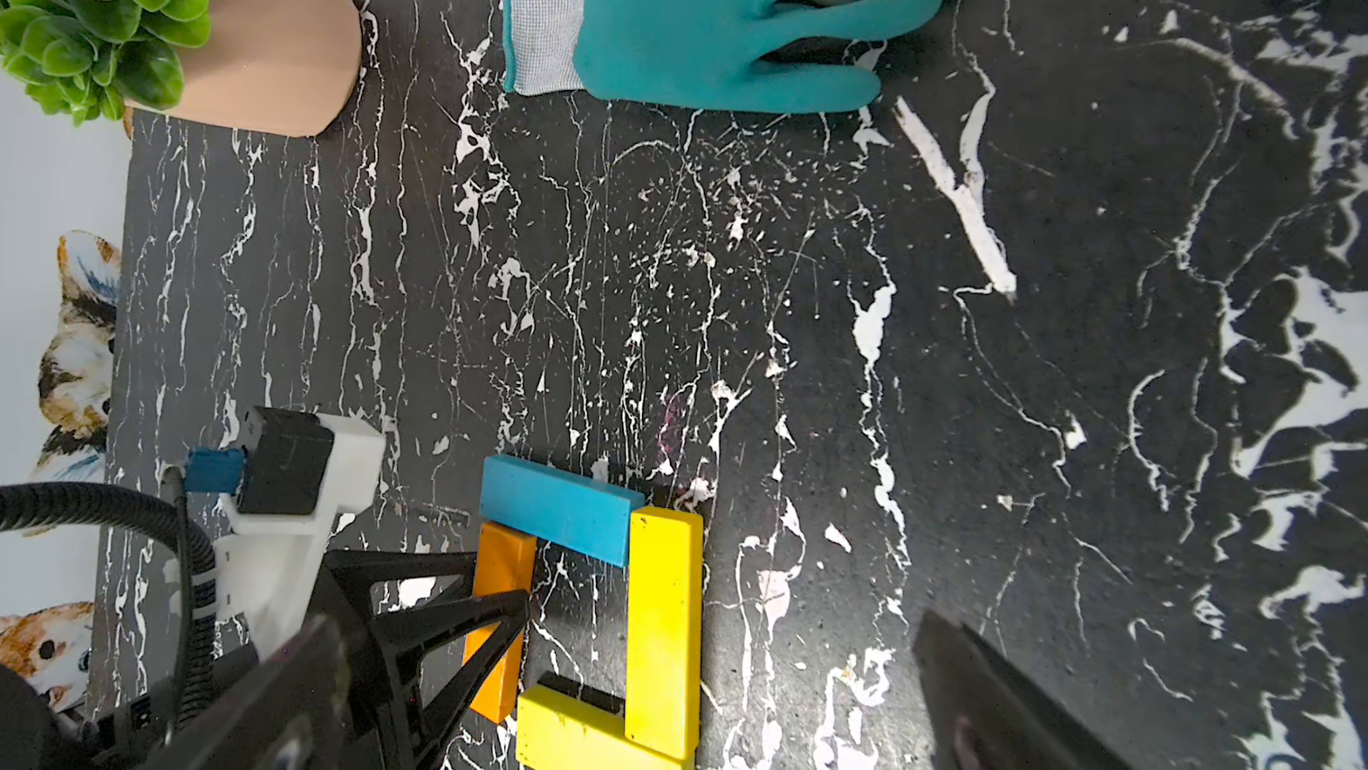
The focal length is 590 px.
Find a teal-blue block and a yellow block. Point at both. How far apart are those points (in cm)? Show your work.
Teal-blue block: pixel (552, 505), depth ≈ 28.8 cm
Yellow block: pixel (663, 562), depth ≈ 25.4 cm
Offset across the image ≈ 5.4 cm
Depth offset = 28.8 - 25.4 = 3.4 cm
Distance = √(offset across the image² + depth offset²) = √(5.4² + 3.4²) = 6.4 cm
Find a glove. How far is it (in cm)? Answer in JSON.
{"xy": [657, 17], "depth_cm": 26.5}
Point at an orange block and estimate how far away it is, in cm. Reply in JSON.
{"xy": [506, 552], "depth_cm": 29.8}
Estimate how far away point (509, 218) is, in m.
0.34
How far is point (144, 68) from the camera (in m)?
0.30
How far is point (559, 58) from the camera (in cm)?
31.4
